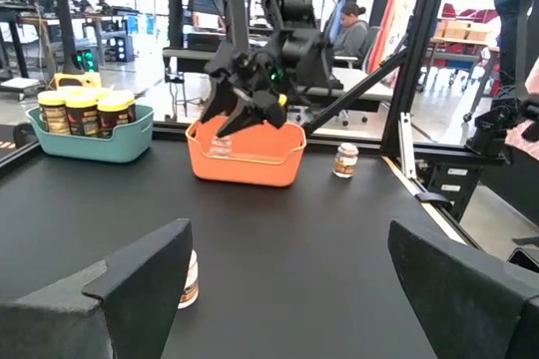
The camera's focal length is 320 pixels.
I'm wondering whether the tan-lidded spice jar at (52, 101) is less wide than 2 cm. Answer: No.
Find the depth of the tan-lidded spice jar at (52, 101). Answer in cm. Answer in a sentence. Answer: Measured from the camera, the tan-lidded spice jar at (52, 101) is 56.9 cm away.
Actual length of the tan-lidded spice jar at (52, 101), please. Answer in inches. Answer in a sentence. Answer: Judging from the image, the tan-lidded spice jar at (52, 101) is about 2.9 in long.
